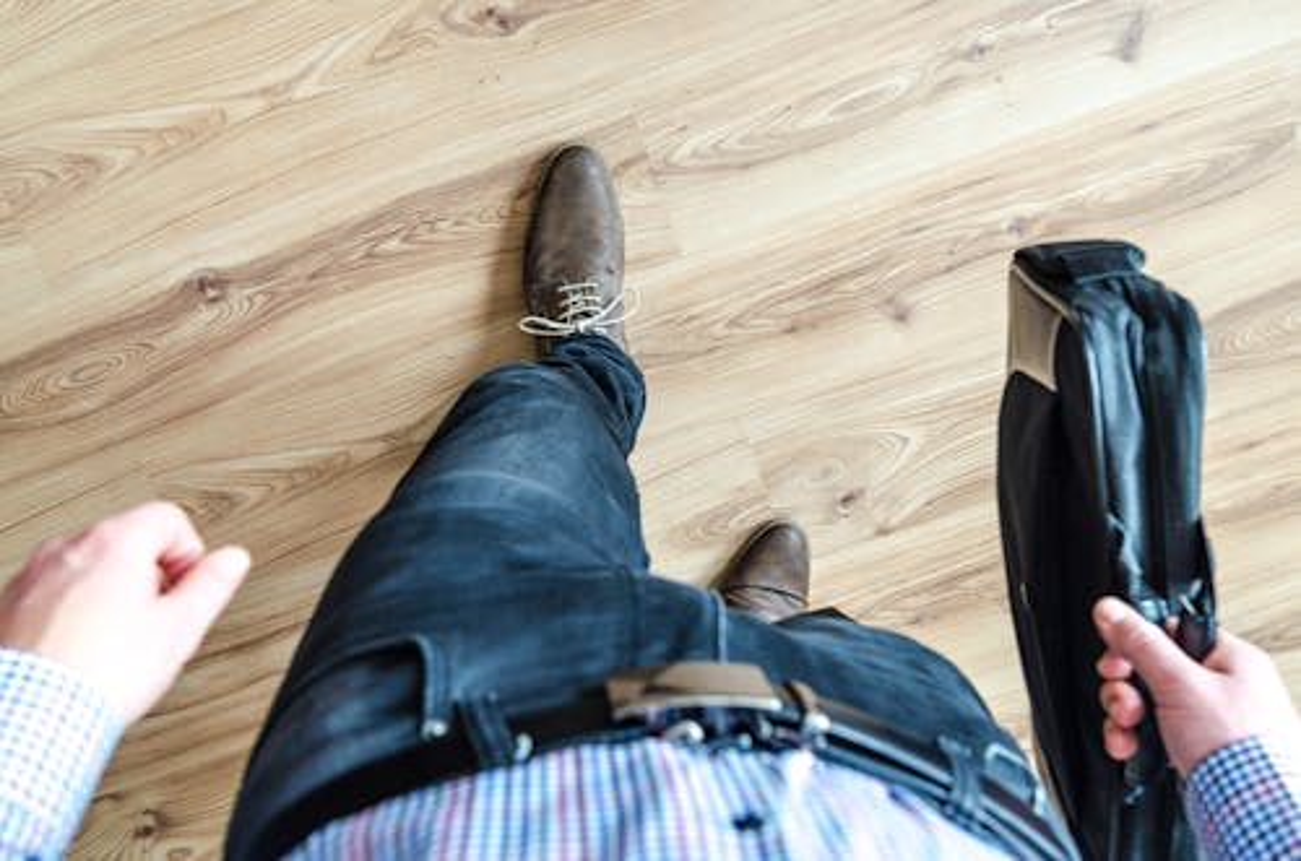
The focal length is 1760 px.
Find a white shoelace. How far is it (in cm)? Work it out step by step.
Location: (581, 310)
Edges: (521, 329), (638, 297)
Apparent size = sqrt((638 - 521)^2 + (329 - 297)^2) = 121 px
Real size ≈ 11.5 cm
Distance from the camera = focal length * real size / apparent size = 1760 * 11.5 / 121 = 167.3 cm
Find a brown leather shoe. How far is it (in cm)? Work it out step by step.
Location: (576, 253)
Edges: (573, 334), (578, 146)
Apparent size = sqrt((578 - 573)^2 + (334 - 146)^2) = 188 px
Real size ≈ 17.9 cm
Distance from the camera = focal length * real size / apparent size = 1760 * 17.9 / 188 = 167.6 cm
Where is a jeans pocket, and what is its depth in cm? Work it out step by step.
Location: (373, 685)
Edges: (277, 698), (446, 680)
Apparent size = sqrt((446 - 277)^2 + (698 - 680)^2) = 170 px
Real size ≈ 10.6 cm
Distance from the camera = focal length * real size / apparent size = 1760 * 10.6 / 170 = 109.7 cm
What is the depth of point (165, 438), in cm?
169.6
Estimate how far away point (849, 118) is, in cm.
169.6
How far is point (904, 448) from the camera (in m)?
1.74
